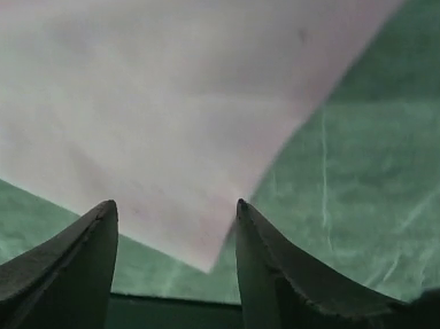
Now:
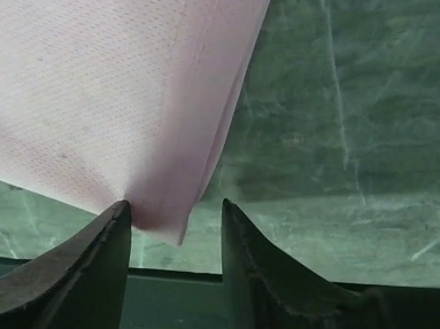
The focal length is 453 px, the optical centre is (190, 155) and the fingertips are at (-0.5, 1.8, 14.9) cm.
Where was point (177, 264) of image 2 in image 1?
[193, 293]
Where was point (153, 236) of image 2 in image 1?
[189, 268]
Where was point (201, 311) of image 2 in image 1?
out of view
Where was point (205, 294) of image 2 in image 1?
[208, 319]
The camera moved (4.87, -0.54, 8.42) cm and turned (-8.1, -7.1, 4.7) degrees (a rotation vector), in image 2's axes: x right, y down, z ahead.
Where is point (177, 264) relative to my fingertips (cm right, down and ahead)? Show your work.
Same point in image 1: (193, 293)
Lens distortion: small
Corrected for the turn = (193, 293) rotated by (8.1, 7.1, -4.7) degrees = (257, 223)
Parallax in x = 257 − 177 = 80 px
Pixels from centre = 257 − 190 = 67 px
Depth = (focal length × move right − pixels from centre × move ahead) / parallax = (453 × 4.87 − 67 × 8.42) / 80 = (2206.11 − 564.14) / 80 = 1641.97 / 80 = 20.5 cm
Right of the camera = (x − centre x) × depth / focal length = (177 − 190) × 20.5 / 453 = -0.6 cm
Down from the camera = (y − centre y) × depth / focal length = (264 − 155) × 20.5 / 453 = 4.9 cm
From the fingertips = (right, down, depth) − fingertips = (-0.6, 4.9, 20.5) − (-0.5, 1.8, 14.9) = (-0.1, 3.1, 5.6) cm
Would closing now pinch that exact spot? no
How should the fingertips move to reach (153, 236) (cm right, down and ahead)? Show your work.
Same point in image 1: (189, 268)
Lens distortion: small
Corrected for the turn = (189, 268) rotated by (8.1, 7.1, -4.7) degrees = (251, 200)
Parallax in x = 251 − 153 = 98 px
Pixels from centre = 251 − 190 = 61 px
Depth = (focal length × move right − pixels from centre × move ahead) / parallax = (453 × 4.87 − 61 × 8.42) / 98 = (2206.11 − 513.62) / 98 = 1692.49 / 98 = 17.3 cm
Right of the camera = (x − centre x) × depth / focal length = (153 − 190) × 17.3 / 453 = -1.4 cm
Down from the camera = (y − centre y) × depth / focal length = (236 − 155) × 17.3 / 453 = 3.1 cm
From the fingertips = (right, down, depth) − fingertips = (-1.4, 3.1, 17.3) − (-0.5, 1.8, 14.9) = (-0.9, 1.3, 2.4) cm
Would closing now pinch that exact spot? no
